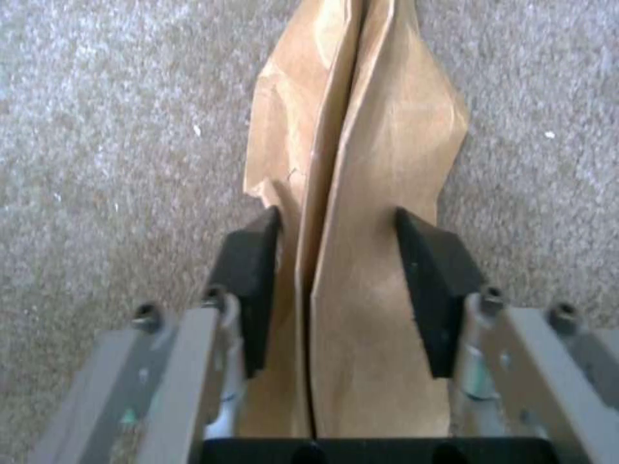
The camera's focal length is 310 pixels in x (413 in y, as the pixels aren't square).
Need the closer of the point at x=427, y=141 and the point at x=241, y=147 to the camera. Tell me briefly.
That's the point at x=427, y=141.

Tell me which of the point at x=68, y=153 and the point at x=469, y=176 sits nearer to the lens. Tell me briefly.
The point at x=469, y=176 is closer to the camera.

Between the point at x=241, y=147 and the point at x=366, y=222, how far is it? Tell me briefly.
~6.5 centimeters

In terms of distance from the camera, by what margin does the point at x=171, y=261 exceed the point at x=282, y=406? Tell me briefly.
2.2 centimeters more distance.

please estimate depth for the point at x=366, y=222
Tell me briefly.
Its depth is about 12.8 centimeters.

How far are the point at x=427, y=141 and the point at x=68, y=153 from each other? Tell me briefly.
They're about 17.0 centimeters apart.

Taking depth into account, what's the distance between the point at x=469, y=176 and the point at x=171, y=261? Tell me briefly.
They're about 13.5 centimeters apart.

